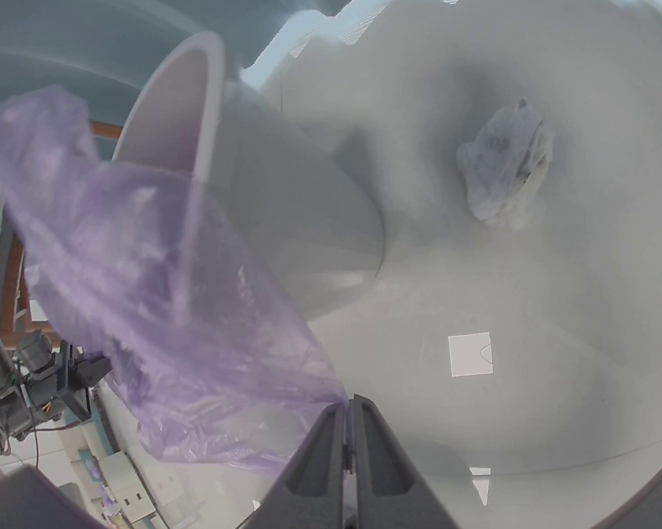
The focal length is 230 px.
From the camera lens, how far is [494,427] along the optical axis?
0.654 feet

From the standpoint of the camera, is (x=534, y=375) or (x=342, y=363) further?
(x=342, y=363)

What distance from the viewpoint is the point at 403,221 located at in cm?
27.6

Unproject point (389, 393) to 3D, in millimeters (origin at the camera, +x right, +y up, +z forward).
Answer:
(76, -170, 275)

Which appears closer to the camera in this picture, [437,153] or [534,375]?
[534,375]

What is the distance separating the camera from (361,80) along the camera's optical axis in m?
0.308

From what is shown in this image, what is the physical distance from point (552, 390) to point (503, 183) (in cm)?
23.3

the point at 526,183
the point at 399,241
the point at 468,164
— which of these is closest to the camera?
the point at 526,183

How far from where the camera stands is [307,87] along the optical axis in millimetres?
360

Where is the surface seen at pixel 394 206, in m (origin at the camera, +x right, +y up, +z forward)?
(0.079, 0.073, 0.282)

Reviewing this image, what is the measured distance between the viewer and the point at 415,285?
266mm

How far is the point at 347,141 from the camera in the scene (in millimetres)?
320

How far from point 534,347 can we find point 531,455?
15.2 centimetres

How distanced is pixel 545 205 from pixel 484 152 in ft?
0.283

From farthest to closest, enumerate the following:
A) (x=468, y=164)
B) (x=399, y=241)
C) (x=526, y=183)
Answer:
(x=399, y=241) > (x=468, y=164) > (x=526, y=183)

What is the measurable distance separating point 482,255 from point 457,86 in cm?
22.1

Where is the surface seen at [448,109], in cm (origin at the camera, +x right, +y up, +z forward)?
(14.2, 19.9, 24.3)

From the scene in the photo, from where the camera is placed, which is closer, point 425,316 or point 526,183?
point 526,183

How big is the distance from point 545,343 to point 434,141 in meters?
0.267

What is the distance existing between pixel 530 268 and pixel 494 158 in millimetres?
119

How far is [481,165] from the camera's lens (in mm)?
194

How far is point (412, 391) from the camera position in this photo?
260mm

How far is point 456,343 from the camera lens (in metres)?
0.235
